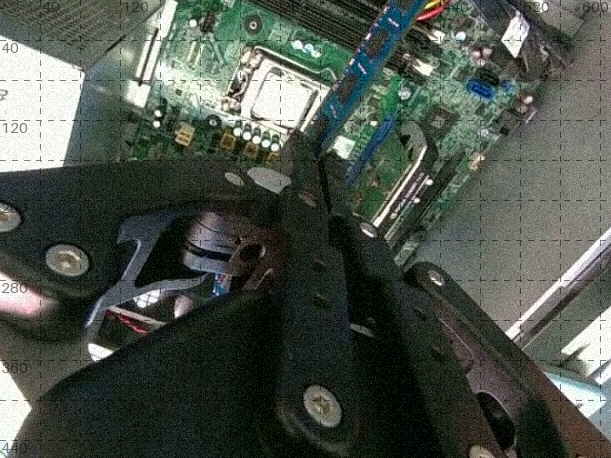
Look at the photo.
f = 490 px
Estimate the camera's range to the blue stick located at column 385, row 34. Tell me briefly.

The camera is 15.8 centimetres from the blue stick located at column 385, row 34.

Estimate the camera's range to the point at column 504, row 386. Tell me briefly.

It's about 10.1 centimetres away.

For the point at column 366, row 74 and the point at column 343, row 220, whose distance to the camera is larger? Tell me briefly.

The point at column 366, row 74.

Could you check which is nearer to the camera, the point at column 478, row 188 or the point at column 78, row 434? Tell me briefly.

The point at column 78, row 434 is nearer the lens.

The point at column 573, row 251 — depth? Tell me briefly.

It's roughly 25.5 centimetres from the lens.

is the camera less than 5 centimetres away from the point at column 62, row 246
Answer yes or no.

no

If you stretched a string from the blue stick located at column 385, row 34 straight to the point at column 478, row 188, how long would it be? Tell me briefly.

Roughly 23.6 centimetres.

